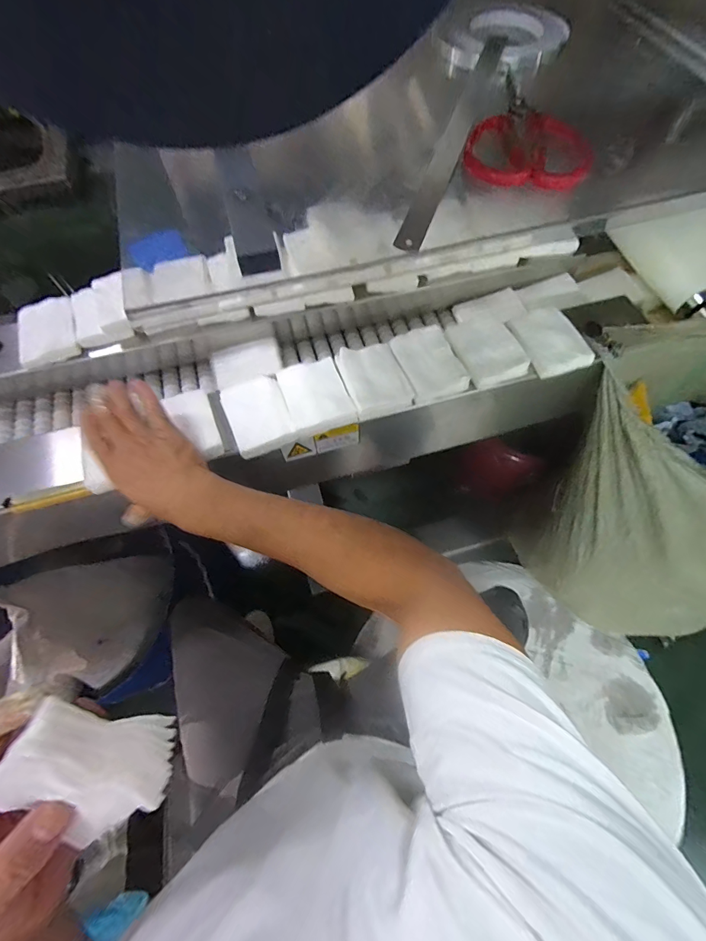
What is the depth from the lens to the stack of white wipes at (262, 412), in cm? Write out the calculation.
Edges: (245, 382), (270, 451)
Real size across the line of sight: about 9.1 cm
Size in the image = sqrt((270 - 245)^2 + (451 - 382)^2) = 73 px
Focal length: about 390 px
Distance = focal length * real size / size in the image = 390 * 9.1 / 73 = 48.6 cm
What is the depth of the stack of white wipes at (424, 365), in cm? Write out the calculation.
Edges: (414, 329), (447, 397)
Real size across the line of sight: about 9.9 cm
Size in the image = sqrt((447 - 414)^2 + (397 - 329)^2) = 76 px
Distance = focal length * real size / size in the image = 390 * 9.9 / 76 = 50.8 cm
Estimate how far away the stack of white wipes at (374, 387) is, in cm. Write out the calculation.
Edges: (342, 348), (374, 419)
Real size across the line of sight: about 9.9 cm
Size in the image = sqrt((374 - 342)^2 + (419 - 348)^2) = 78 px
Distance = focal length * real size / size in the image = 390 * 9.9 / 78 = 49.5 cm
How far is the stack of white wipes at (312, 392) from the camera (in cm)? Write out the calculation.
Edges: (298, 364), (324, 432)
Real size across the line of sight: about 9.2 cm
Size in the image = sqrt((324 - 298)^2 + (432 - 364)^2) = 73 px
Distance = focal length * real size / size in the image = 390 * 9.2 / 73 = 49.2 cm
